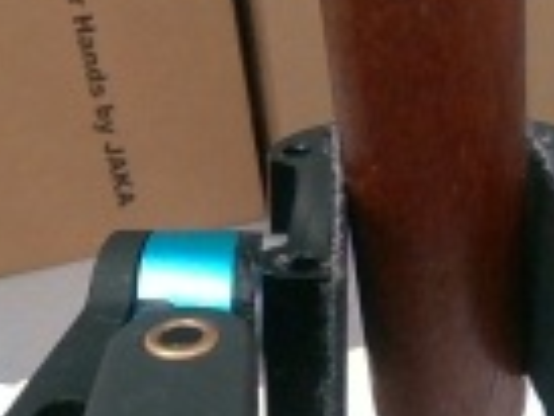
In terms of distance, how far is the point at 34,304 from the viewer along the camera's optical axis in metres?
1.816

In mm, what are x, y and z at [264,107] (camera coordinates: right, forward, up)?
(-22, 1892, 219)

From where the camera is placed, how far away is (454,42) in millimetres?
83

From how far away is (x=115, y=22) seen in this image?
1738 millimetres

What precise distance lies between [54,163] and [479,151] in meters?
1.819

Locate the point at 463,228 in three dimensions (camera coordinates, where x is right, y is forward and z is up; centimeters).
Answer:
(2.0, 9.1, -0.2)

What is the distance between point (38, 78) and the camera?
69.19 inches

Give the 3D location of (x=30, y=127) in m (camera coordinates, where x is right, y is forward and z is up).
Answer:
(-0.490, 1.800, 0.164)

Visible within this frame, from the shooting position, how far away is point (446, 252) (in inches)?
3.63

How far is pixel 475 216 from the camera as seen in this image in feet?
0.298

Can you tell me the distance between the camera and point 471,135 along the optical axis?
0.087 meters

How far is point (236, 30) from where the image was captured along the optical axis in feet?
5.925

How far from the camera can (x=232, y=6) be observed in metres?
1.774
